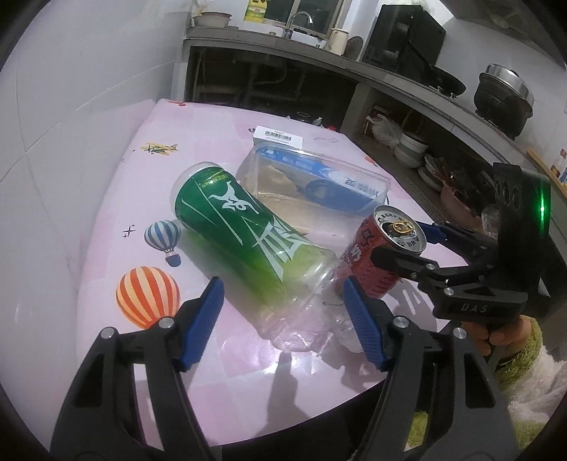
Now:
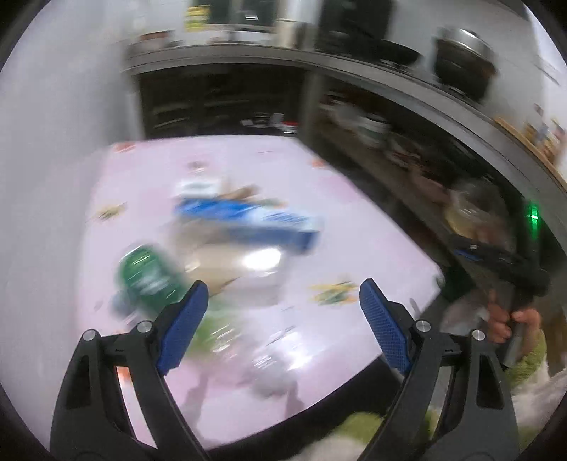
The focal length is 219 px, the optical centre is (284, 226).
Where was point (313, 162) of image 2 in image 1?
[366, 157]
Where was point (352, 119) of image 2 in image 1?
[393, 136]
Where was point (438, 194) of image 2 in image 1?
[466, 216]
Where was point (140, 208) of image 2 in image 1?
[194, 152]
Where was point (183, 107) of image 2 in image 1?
[227, 92]
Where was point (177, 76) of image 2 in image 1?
[228, 60]
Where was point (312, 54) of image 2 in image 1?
[364, 66]
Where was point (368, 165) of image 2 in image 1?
[402, 180]
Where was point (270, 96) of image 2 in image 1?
[314, 100]
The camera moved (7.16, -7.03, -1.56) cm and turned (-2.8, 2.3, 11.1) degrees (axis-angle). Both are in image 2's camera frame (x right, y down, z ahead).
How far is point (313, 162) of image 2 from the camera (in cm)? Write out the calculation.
Same point in image 1: (366, 157)
Lens distortion: too large to triangulate
Depth by eye ≈ 51.1 cm
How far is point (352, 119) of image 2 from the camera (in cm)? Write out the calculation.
Same point in image 1: (393, 136)
Lens distortion: too large to triangulate
Depth by eye ≈ 96.4 cm
